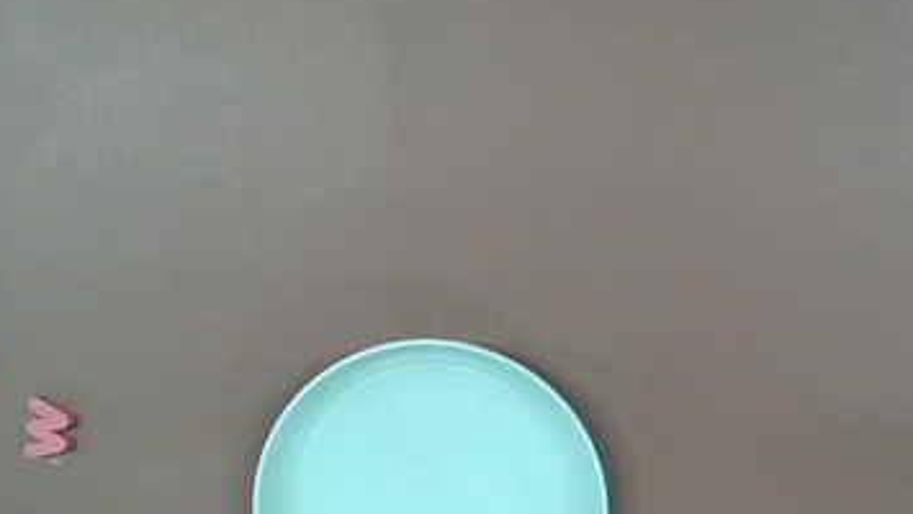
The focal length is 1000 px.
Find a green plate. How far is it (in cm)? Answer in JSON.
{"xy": [428, 507], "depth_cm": 57.6}
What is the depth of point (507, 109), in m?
0.543
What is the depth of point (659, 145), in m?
0.545
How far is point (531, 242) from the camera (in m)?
0.555
